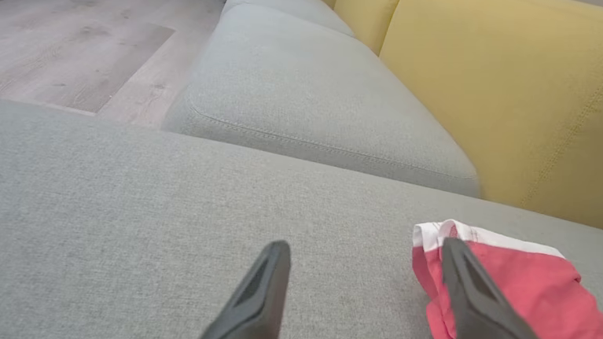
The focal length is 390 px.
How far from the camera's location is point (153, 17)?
239.9 centimetres

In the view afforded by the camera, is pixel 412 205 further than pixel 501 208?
No

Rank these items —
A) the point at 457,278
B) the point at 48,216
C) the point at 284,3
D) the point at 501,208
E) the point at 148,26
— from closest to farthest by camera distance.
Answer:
the point at 457,278
the point at 48,216
the point at 501,208
the point at 284,3
the point at 148,26

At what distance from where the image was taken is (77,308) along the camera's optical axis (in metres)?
0.212

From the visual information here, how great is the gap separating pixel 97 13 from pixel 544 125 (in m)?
2.177

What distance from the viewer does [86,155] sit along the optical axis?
351mm

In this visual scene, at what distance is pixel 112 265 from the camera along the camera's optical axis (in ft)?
0.793

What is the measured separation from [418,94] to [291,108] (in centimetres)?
62.4

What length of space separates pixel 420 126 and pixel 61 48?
1439 millimetres

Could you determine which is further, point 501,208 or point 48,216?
point 501,208

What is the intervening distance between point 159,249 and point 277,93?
1.486 ft

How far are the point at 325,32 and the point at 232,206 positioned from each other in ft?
3.819

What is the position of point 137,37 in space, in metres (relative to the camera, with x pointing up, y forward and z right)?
(0.604, 1.990, -0.745)

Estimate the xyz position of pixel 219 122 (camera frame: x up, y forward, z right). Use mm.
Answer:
(66, 595, -115)

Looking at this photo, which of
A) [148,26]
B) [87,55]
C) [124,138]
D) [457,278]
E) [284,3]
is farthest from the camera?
[148,26]

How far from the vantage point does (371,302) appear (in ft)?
0.842

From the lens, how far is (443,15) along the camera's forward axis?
1114 millimetres

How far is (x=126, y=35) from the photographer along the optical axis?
6.427 ft

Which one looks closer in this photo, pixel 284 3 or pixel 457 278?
pixel 457 278

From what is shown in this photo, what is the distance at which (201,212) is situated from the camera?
306mm

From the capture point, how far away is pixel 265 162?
0.431 metres

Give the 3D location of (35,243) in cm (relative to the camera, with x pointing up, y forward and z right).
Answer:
(-4.5, 24.7, -15.7)

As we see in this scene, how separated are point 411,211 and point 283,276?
318 millimetres
